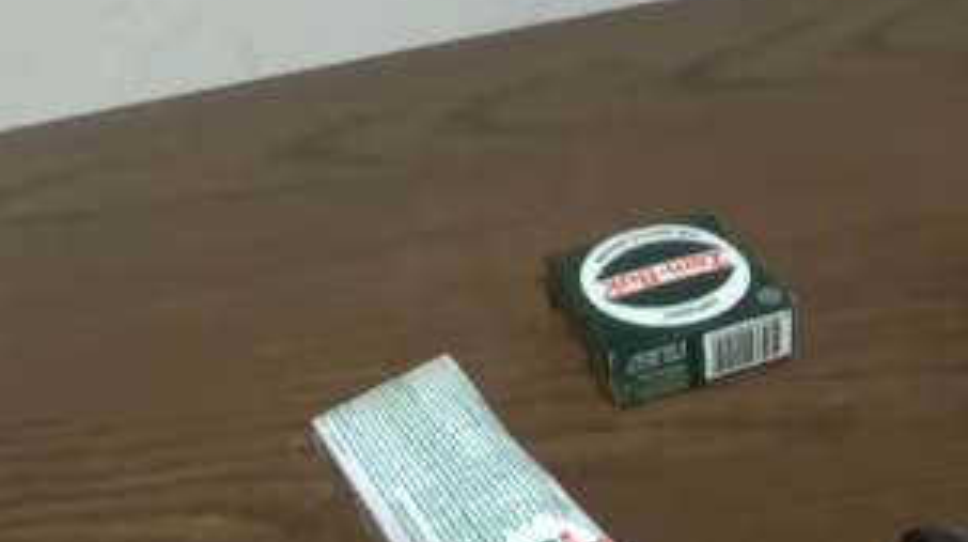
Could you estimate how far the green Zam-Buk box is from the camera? around 33.5 cm
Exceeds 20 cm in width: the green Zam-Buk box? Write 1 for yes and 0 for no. 0
